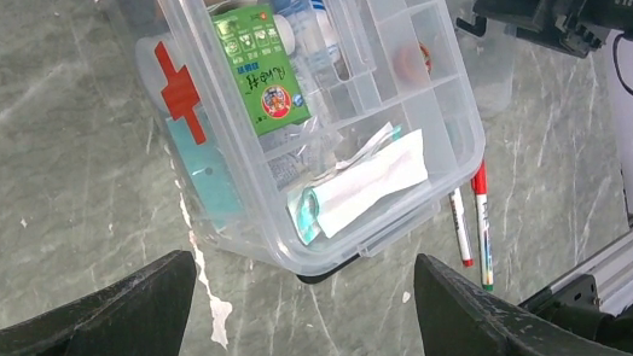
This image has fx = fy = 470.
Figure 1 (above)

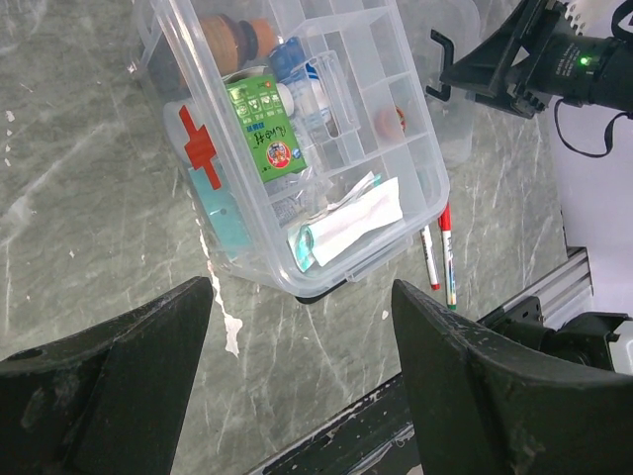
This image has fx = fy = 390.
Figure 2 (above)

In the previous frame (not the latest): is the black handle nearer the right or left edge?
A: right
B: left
A
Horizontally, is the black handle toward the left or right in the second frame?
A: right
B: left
A
